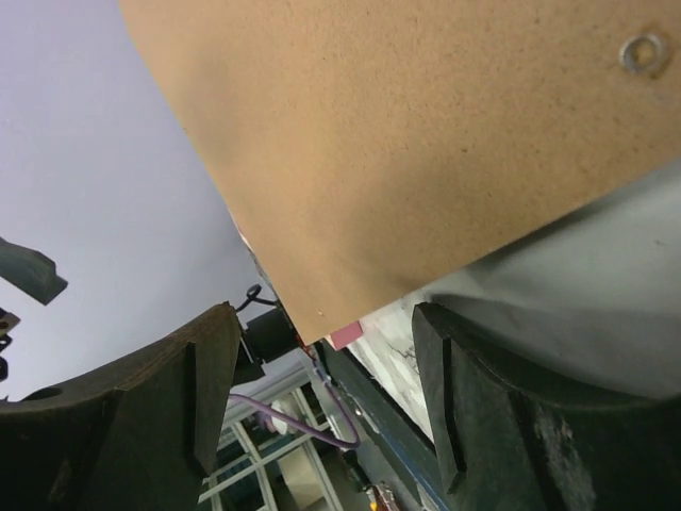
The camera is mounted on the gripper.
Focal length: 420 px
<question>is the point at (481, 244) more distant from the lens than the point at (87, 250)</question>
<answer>No.</answer>
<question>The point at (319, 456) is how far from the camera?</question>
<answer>111.8 inches.</answer>
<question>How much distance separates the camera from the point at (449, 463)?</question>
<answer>4.1 inches.</answer>
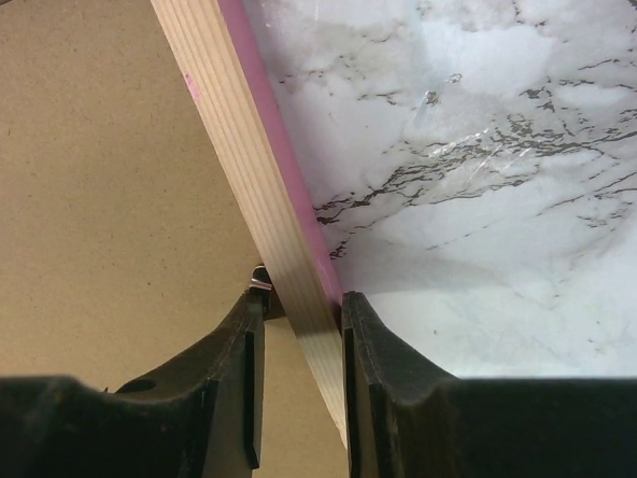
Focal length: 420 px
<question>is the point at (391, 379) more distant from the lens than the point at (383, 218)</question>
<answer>No.</answer>
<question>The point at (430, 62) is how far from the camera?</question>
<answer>4.6 inches.</answer>
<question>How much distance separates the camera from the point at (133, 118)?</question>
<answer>5.2 inches.</answer>
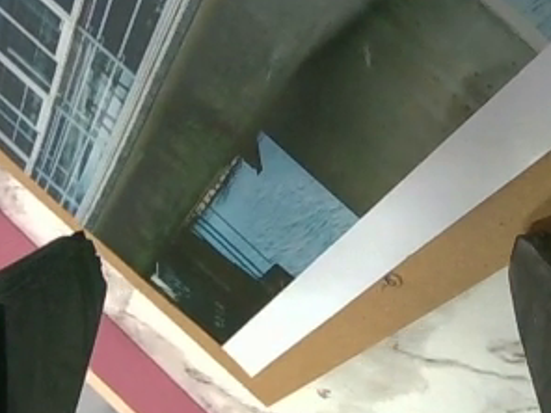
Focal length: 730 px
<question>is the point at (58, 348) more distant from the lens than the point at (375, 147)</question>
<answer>No.</answer>
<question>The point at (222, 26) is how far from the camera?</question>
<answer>6.2 inches.</answer>
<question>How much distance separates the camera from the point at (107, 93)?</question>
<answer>7.7 inches.</answer>
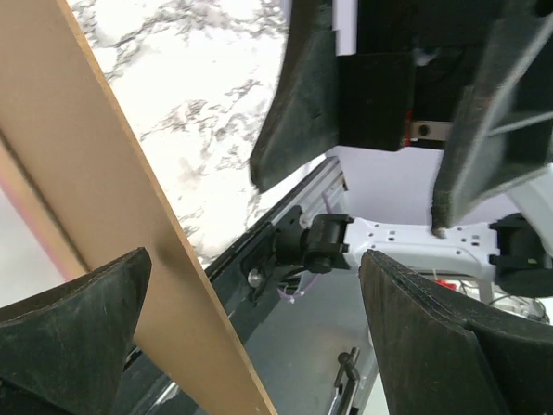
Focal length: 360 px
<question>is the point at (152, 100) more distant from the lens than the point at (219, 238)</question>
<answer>No.</answer>
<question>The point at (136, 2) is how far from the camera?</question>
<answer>17.6 inches.</answer>
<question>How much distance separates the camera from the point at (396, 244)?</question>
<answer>19.7 inches.</answer>
